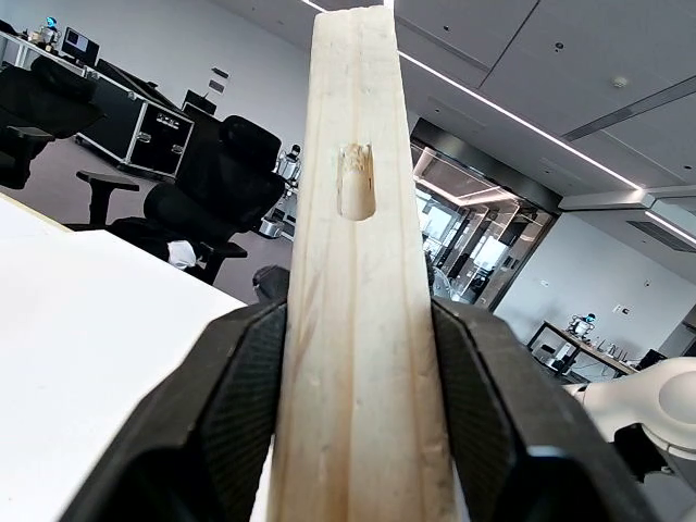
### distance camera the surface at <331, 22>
Around 14.1 centimetres.

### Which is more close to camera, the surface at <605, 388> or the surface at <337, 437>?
I'd say the surface at <337, 437>.

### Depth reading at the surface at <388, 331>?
Somewhere near 8.3 centimetres.

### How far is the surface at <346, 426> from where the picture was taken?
About 7.4 centimetres from the camera.

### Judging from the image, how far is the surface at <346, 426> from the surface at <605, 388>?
Somewhere around 29.1 centimetres.

